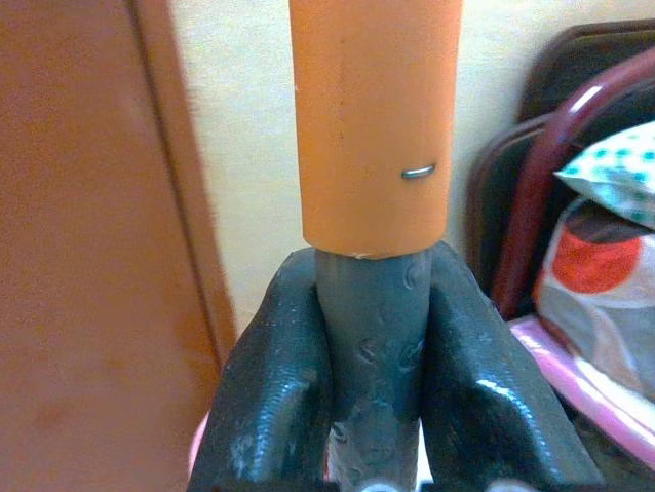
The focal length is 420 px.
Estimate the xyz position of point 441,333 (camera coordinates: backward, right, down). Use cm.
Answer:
(-6.7, 1.8, 1.4)

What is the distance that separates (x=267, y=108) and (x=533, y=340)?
578mm

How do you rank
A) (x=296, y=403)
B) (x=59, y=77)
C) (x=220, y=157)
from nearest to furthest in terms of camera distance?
(x=296, y=403) < (x=59, y=77) < (x=220, y=157)

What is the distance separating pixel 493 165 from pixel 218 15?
45.4 cm

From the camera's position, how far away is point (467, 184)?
71.4 cm

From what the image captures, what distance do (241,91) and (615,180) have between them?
1.638ft

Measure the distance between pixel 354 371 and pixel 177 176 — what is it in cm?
50.7

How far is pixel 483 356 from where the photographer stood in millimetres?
60

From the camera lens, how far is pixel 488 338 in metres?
0.06

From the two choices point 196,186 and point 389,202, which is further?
point 196,186

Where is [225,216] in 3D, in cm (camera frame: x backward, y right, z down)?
(-58.3, -14.2, -4.1)

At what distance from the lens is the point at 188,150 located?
1.691 ft

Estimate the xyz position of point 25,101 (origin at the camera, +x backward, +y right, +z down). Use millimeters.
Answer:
(-421, -303, -145)

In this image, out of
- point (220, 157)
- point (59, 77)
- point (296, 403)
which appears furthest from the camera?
point (220, 157)

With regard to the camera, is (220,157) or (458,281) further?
(220,157)

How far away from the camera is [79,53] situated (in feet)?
1.38

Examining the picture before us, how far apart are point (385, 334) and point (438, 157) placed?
28mm

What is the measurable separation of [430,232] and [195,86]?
0.49 m

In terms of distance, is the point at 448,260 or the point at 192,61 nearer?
the point at 448,260

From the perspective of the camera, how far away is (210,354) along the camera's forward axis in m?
0.70

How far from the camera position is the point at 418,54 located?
53mm

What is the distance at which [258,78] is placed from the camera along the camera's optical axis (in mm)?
506

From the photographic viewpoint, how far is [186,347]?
67.4cm
